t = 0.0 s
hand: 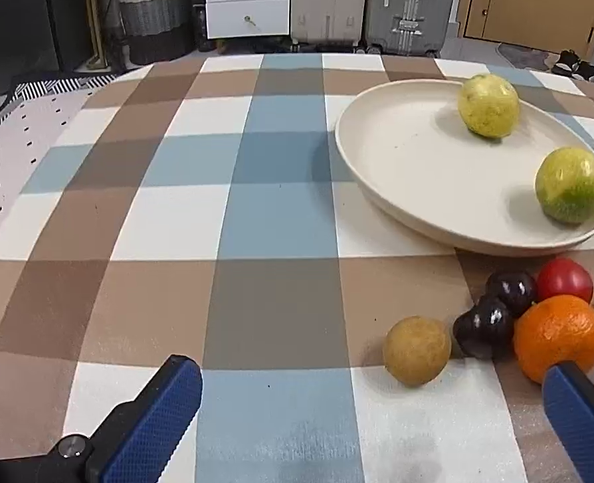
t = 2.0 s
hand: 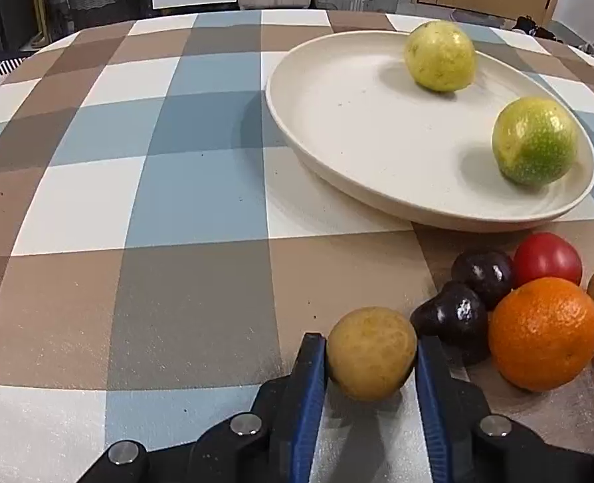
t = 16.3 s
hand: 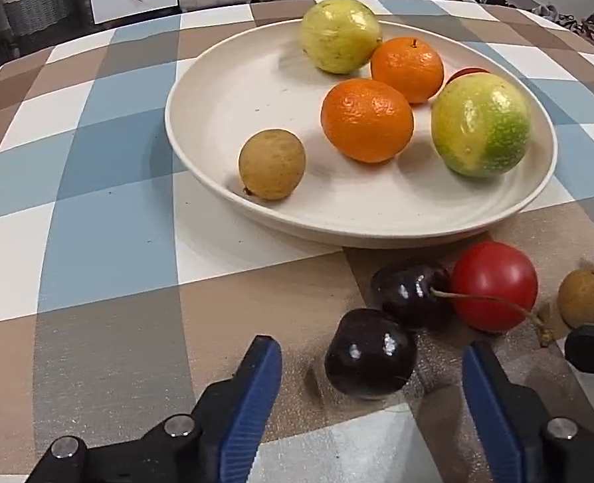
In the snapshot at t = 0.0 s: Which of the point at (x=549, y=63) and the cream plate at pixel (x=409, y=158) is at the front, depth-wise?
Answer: the cream plate at pixel (x=409, y=158)
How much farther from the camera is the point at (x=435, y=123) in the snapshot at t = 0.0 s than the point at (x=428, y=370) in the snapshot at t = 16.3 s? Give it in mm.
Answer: 225 millimetres
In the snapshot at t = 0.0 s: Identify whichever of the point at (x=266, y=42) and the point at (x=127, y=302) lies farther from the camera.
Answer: the point at (x=266, y=42)
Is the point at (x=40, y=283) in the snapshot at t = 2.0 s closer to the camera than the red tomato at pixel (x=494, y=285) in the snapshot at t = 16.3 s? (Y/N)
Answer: N
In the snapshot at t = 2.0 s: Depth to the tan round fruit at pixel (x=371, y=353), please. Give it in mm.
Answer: 115 millimetres
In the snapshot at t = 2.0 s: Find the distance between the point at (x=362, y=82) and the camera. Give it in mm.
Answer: 335 millimetres
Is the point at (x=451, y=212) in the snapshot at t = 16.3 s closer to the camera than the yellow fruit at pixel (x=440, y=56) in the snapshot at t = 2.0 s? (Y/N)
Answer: Y
